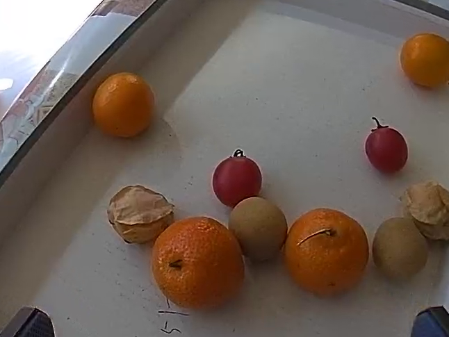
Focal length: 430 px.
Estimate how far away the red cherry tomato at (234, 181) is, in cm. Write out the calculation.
Real size ~ 2.4 cm
Edges: (216, 195), (258, 165)
Size in the image = sqrt((258 - 216)**2 + (195 - 165)**2) = 52 px
Depth = focal length * real size / size in the image = 430 * 2.4 / 52 = 19.8 cm
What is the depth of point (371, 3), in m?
0.262
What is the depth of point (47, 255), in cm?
19.7
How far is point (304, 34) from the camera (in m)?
0.274
